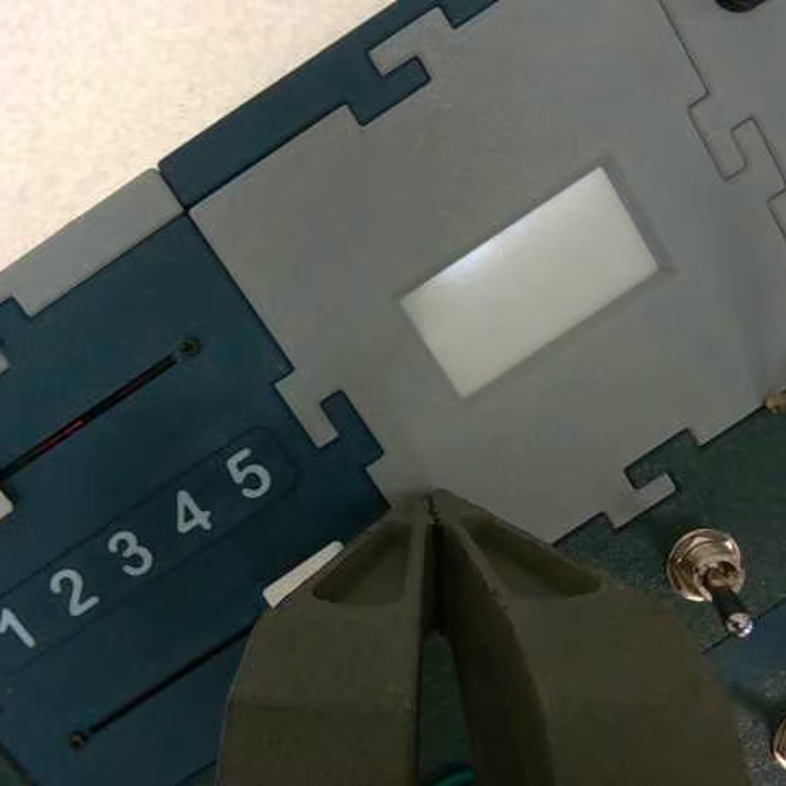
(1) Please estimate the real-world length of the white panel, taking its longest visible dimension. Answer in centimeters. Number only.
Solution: 4.9
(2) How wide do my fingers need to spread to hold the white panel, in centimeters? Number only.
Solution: 2.4
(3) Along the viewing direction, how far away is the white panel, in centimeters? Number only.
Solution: 14.4
